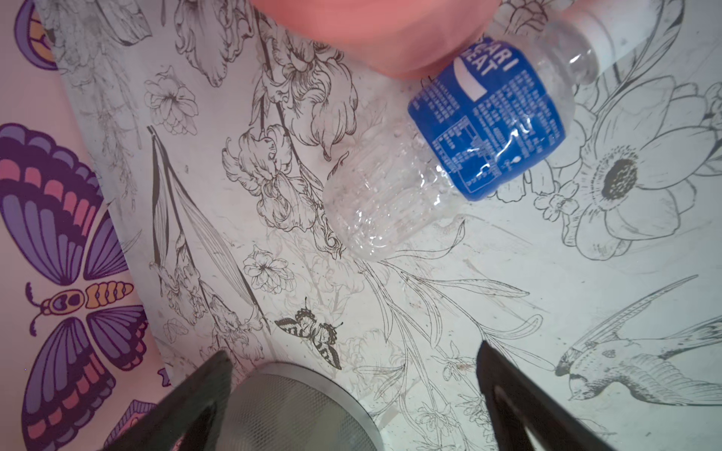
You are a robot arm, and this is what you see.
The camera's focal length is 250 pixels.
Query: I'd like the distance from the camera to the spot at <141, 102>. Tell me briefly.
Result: Looks like 25.2 centimetres.
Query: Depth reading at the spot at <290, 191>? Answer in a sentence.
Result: It's 23.1 centimetres away.
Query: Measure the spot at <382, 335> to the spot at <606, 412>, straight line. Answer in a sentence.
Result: The distance is about 18.5 centimetres.
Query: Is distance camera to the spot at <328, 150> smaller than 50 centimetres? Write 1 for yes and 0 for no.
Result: 1
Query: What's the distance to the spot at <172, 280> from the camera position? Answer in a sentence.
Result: I'd say 34.2 centimetres.
